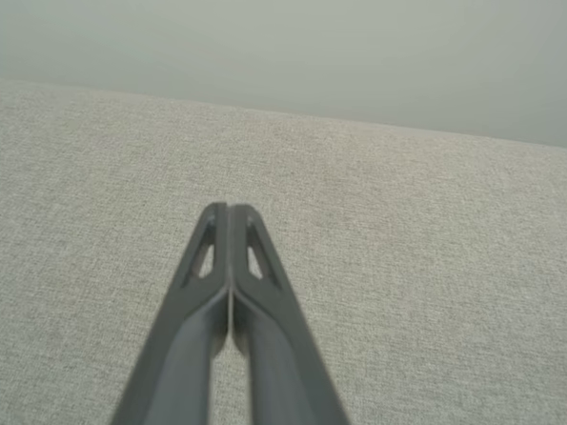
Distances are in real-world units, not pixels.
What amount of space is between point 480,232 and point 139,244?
9.23 inches

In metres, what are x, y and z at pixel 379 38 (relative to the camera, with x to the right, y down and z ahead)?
(0.123, -0.224, 0.610)

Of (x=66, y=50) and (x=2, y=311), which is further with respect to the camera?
(x=66, y=50)

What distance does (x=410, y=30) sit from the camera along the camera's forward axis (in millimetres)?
600

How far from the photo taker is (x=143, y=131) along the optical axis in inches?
15.54

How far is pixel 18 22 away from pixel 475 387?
2.407 ft

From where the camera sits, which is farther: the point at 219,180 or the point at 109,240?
the point at 219,180

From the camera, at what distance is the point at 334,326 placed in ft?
0.88

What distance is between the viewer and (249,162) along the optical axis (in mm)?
377

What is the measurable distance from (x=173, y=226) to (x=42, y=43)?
1.771 ft

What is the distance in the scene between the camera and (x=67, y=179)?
0.33 metres

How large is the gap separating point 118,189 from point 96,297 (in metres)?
0.10

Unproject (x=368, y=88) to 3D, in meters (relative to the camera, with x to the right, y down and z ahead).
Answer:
(0.116, -0.172, 0.658)

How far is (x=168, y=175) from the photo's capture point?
347 millimetres

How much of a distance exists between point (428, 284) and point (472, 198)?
0.11 metres

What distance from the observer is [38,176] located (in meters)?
0.33

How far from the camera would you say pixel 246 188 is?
34.9cm

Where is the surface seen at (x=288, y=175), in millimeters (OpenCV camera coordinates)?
(3, -29, 369)

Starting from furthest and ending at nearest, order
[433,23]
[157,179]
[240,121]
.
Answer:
[433,23] → [240,121] → [157,179]

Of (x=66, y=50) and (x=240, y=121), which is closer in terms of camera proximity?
(x=240, y=121)

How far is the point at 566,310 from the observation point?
306 mm

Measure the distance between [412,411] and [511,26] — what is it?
1.684ft

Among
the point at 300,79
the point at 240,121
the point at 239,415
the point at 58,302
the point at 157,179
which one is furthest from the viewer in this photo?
the point at 300,79
